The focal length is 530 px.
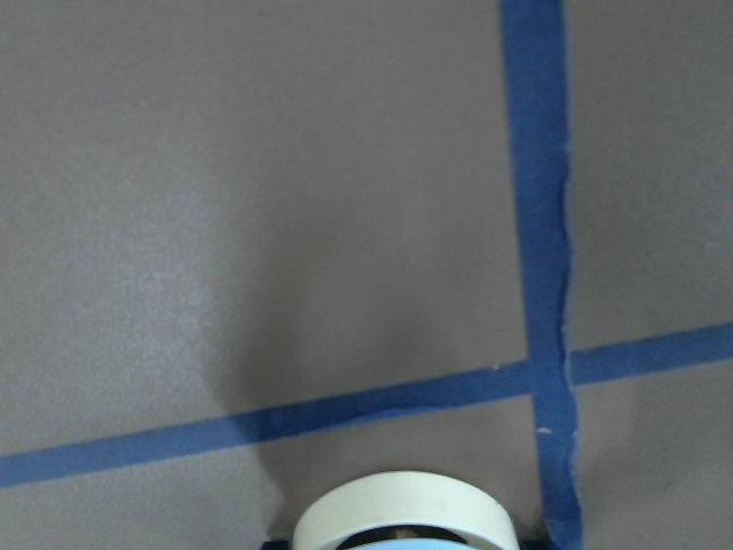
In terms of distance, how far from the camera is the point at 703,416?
130 millimetres

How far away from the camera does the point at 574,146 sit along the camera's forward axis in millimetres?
97

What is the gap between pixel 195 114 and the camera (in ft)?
0.308

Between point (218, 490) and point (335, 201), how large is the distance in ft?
0.284

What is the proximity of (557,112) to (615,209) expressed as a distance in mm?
23

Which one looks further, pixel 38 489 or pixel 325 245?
pixel 38 489

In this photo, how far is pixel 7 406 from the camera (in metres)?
0.127

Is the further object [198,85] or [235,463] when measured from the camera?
[235,463]

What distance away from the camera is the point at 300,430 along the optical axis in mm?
129

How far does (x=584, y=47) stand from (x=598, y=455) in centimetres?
9.9

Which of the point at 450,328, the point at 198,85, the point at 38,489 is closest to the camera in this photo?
the point at 198,85

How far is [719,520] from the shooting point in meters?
0.148

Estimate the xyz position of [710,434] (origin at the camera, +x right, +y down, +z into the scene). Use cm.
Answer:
(8.6, 3.9, 13.3)

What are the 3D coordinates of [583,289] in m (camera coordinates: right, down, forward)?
(0.046, 0.002, 0.112)

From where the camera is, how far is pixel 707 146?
97mm

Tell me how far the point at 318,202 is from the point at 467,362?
0.165 ft

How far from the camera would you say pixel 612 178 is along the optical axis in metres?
0.100

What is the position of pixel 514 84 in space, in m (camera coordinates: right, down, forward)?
(0.025, -0.033, 0.092)

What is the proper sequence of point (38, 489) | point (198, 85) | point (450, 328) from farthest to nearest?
point (38, 489) > point (450, 328) > point (198, 85)

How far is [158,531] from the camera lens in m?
0.147

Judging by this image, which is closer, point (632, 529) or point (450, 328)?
point (450, 328)
